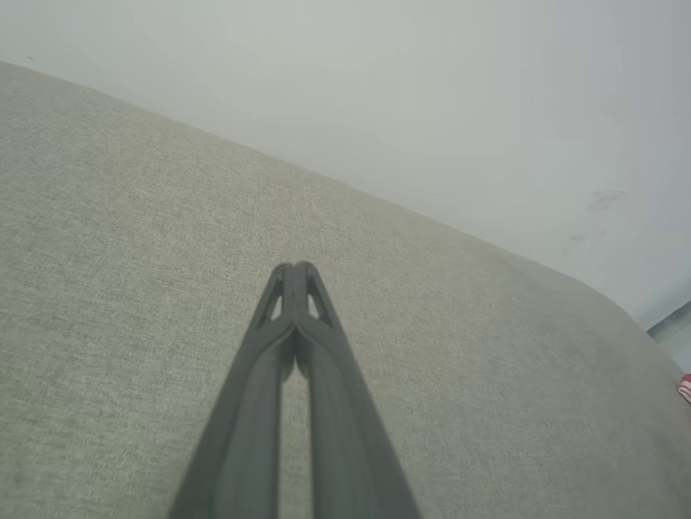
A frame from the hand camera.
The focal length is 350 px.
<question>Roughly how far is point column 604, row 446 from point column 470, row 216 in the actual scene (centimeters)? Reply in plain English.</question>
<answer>Looks like 54.0 centimeters.</answer>
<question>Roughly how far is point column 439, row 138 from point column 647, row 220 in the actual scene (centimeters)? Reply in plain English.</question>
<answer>Looks like 56.7 centimeters.</answer>
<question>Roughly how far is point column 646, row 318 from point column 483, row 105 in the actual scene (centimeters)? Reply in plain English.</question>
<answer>Looks like 89.4 centimeters.</answer>
